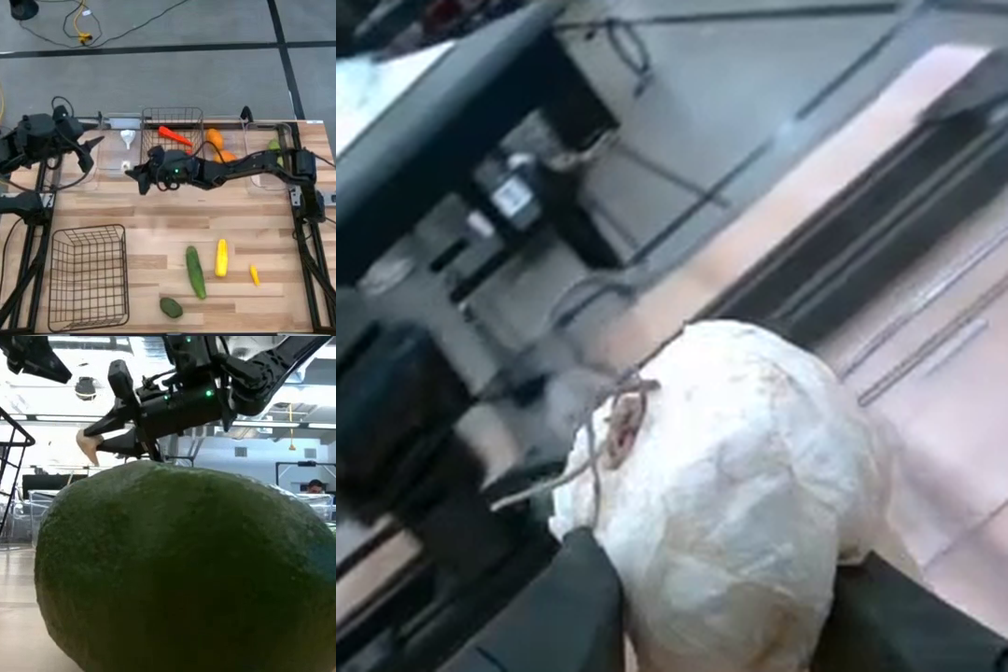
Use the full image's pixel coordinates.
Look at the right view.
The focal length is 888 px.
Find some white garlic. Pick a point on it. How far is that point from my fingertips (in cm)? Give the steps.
Where the fingertips would meet: pixel (711, 575), depth ≈ 10.9 cm
White garlic: pixel (733, 525), depth ≈ 9.4 cm
Forward = object depth - fingertip depth = 9.4 - 10.9 = -1.5 cm
Right of the fingertips ≈ 0.1 cm
Down from the fingertips ≈ -0.8 cm
Total distance = sqrt(forward^2 + right^2 + down^2) = sqrt((-1.5)^2 + 0.1^2 + (-0.8)^2) = 1.7 cm
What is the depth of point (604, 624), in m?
0.084
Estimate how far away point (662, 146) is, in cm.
329.9
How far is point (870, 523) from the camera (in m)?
0.098
